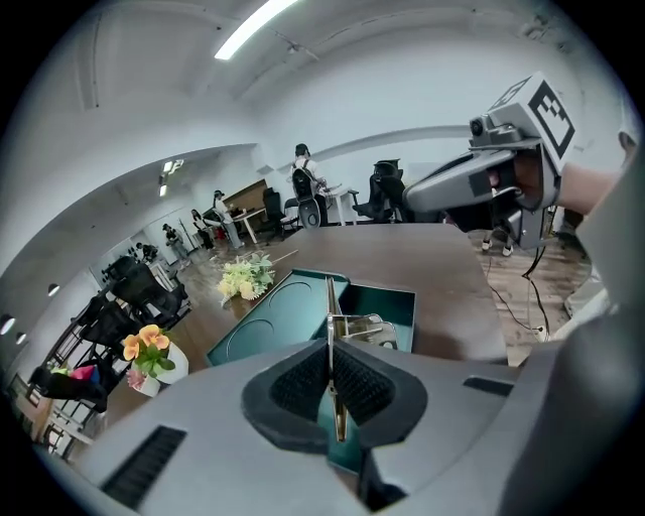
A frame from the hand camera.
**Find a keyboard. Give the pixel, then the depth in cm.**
I can't spot any keyboard.

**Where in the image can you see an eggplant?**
I don't see the eggplant anywhere in the frame.

**Which is the far one, the surface at column 456, row 309 or the surface at column 255, row 235?**
the surface at column 255, row 235

